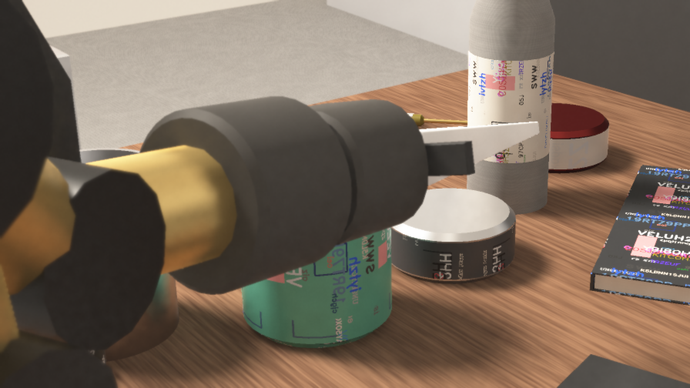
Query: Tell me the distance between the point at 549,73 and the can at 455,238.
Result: 162 millimeters.
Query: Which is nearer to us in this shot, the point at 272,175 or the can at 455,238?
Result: The point at 272,175.
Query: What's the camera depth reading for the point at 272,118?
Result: 397 millimeters.
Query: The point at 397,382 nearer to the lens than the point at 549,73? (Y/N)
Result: Y.
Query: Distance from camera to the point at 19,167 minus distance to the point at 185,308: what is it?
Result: -442 millimeters.
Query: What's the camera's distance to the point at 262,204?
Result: 375 millimeters.
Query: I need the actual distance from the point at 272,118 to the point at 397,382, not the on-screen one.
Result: 230 millimeters.
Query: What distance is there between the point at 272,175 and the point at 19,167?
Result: 160 millimeters.
